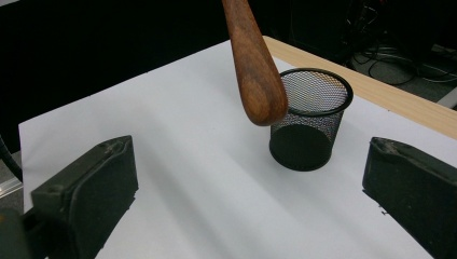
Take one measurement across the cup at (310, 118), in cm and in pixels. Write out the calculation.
Real size ≈ 12.7 cm
Opposite edges: (301, 171), (319, 69)
Size in pixels = √((319 - 301)² + (171 - 69)²) = 104 px
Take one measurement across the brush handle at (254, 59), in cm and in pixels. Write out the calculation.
Real size ≈ 2.4 cm
Opposite edges: (235, 65), (270, 56)
Size in pixels = √((270 - 235)² + (65 - 56)²) = 36 px
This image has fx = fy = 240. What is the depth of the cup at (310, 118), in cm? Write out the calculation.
Distance from the camera = focal length · real size / size in pixels = 240 · 12.7 / 104 = 29.3 cm
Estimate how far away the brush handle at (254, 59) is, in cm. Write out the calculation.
Distance from the camera = focal length · real size / size in pixels = 240 · 2.4 / 36 = 16.0 cm
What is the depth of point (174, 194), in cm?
29.0
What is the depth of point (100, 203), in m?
0.065
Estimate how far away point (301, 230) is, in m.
0.244
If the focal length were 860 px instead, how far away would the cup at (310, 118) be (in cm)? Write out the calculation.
Distance from the camera = focal length · real size / size in pixels = 860 · 12.7 / 104 = 105.0 cm
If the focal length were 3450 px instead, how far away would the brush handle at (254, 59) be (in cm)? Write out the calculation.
Distance from the camera = focal length · real size / size in pixels = 3450 · 2.4 / 36 = 230.0 cm
